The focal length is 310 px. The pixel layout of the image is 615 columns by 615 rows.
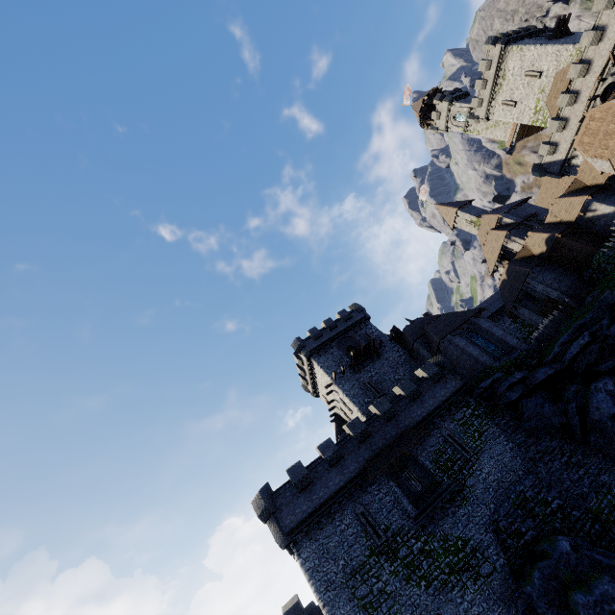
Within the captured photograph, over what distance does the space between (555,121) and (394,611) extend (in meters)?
56.2

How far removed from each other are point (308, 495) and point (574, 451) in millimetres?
19992

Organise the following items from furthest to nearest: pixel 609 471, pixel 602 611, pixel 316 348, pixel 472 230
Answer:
pixel 472 230 > pixel 316 348 > pixel 609 471 > pixel 602 611

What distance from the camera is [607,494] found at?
20.5 metres

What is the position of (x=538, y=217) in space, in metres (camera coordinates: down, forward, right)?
(-11.97, 40.97, 30.79)

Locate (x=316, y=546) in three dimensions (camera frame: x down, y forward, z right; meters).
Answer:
(16.48, 21.22, 0.63)

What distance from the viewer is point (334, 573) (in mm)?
20094

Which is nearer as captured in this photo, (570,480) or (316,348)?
(570,480)

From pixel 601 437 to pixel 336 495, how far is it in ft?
64.8

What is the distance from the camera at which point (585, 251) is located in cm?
3052

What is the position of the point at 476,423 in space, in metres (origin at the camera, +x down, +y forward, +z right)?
(9.68, 25.72, 14.11)

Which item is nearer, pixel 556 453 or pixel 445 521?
pixel 445 521

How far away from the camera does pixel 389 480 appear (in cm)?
2345

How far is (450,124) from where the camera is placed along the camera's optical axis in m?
61.4

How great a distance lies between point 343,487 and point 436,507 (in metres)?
6.66

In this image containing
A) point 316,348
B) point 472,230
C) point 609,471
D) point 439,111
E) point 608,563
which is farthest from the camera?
point 439,111

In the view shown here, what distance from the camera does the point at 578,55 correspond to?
40719 mm

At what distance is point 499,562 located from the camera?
63.9 feet

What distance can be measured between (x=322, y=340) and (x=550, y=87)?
162 feet

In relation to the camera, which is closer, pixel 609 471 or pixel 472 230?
pixel 609 471

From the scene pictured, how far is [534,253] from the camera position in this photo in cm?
3519

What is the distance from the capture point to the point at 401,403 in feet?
89.8

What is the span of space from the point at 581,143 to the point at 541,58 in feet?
84.1
